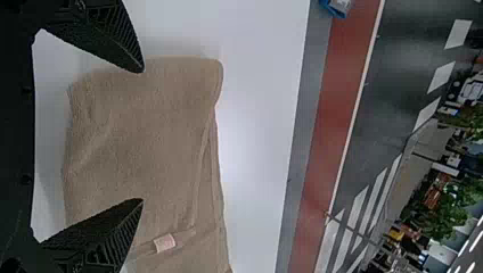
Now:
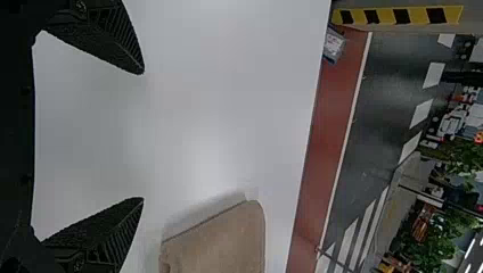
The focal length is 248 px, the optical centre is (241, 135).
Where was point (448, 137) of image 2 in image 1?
[469, 103]
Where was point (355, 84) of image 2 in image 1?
[368, 44]
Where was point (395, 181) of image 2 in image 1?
[409, 149]
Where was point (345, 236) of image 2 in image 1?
[355, 202]
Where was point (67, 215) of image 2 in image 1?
out of view
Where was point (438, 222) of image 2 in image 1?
[451, 190]
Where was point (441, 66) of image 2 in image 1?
[467, 24]
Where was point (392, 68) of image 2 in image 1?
[410, 27]
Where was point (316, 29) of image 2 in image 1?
out of view
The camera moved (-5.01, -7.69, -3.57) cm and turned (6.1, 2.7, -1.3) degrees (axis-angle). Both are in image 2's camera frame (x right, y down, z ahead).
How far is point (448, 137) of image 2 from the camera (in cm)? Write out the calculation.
Same point in image 1: (469, 103)
Lens distortion: small
With the camera's turn undone = (469, 103) rotated by (-6.1, -2.7, 1.3) degrees = (447, 135)
Shift in y = 135 - 137 = -2 px, too small to triangulate
Estimated depth ≈ 793.9 cm
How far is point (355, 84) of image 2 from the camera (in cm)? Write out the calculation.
Same point in image 1: (368, 44)
Lens distortion: small
With the camera's turn undone = (368, 44) rotated by (-6.1, -2.7, 1.3) degrees = (352, 77)
Shift in y = 77 - 84 = -7 px, too small to triangulate
Estimated depth ≈ 270.4 cm
